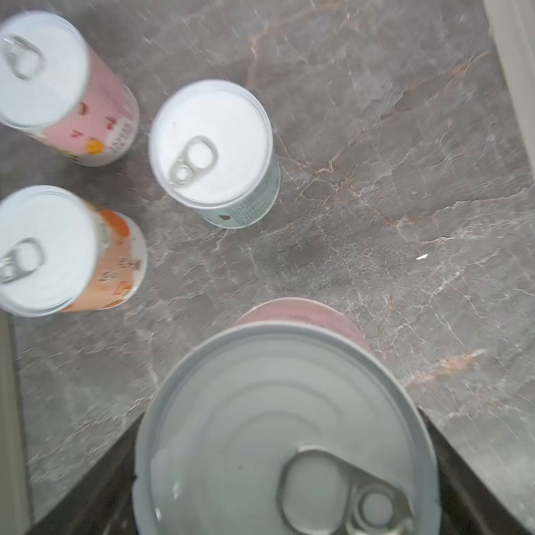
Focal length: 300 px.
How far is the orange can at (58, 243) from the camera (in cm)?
17.2
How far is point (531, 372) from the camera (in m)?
0.213
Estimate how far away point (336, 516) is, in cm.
6.5
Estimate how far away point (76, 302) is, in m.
0.187
